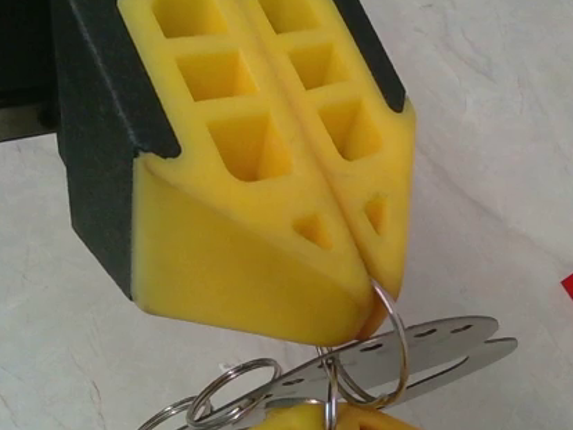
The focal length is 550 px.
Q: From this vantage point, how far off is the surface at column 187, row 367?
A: Roughly 12.1 in
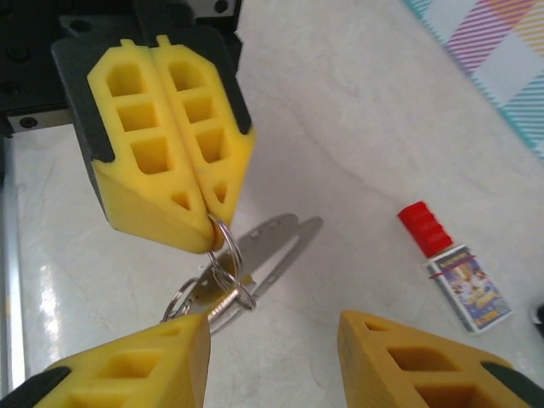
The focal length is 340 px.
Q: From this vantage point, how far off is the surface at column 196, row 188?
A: Roughly 3.8 in
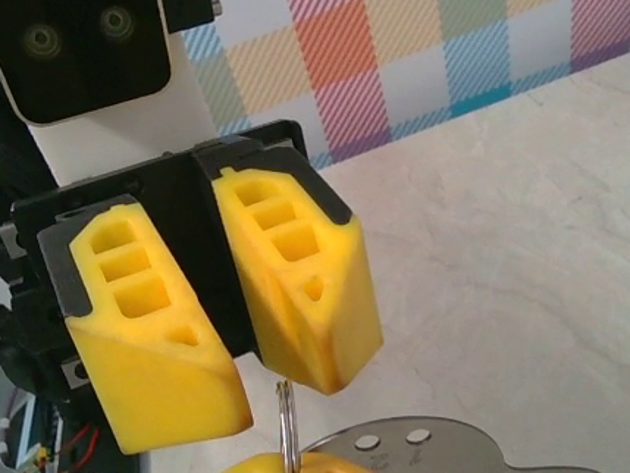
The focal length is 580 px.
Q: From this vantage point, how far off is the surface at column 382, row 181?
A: Roughly 26.6 in
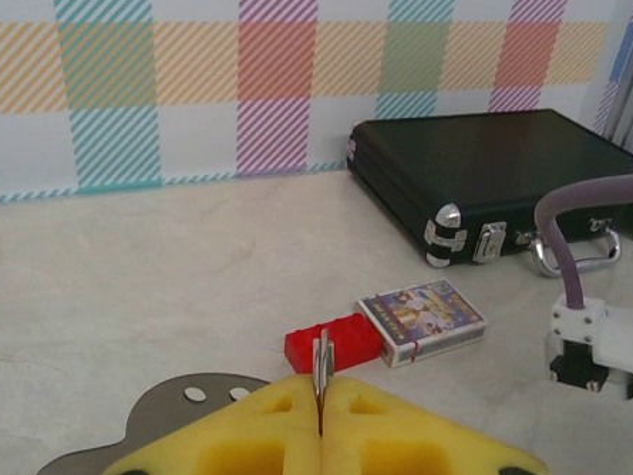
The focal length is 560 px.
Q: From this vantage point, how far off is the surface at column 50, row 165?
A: Roughly 22.7 in
